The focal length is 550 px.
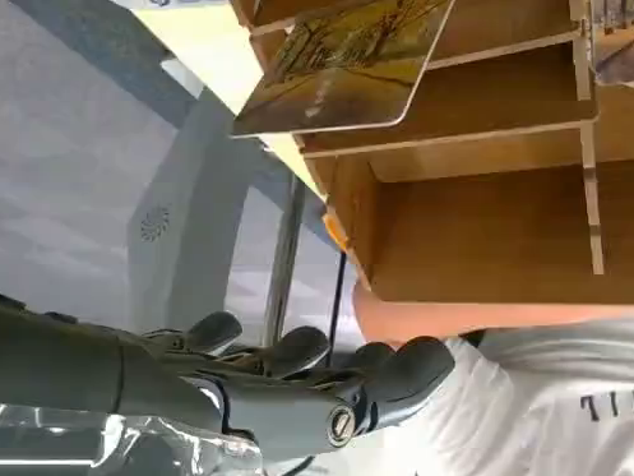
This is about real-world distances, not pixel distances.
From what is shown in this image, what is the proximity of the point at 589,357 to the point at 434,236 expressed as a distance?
607mm

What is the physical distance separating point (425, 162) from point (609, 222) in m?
0.081

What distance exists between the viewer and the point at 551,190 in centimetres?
24.8

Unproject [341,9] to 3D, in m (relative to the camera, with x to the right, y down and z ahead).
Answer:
(0.007, -0.069, 0.166)

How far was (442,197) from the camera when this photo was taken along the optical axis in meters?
0.268

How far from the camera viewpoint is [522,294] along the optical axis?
0.231 m

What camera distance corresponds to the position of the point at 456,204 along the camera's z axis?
0.263 metres

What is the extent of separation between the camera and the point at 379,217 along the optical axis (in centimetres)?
27.3

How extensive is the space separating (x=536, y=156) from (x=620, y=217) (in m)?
0.043

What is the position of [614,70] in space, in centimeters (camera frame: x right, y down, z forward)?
(10.5, -5.9, 20.0)

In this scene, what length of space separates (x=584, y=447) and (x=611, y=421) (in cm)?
5.6

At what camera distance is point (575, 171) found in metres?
0.248

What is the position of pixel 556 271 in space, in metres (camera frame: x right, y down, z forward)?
(0.097, 0.013, 0.231)

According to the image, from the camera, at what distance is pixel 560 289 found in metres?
0.226

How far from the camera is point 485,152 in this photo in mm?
254

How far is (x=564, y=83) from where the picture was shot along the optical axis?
0.177 metres
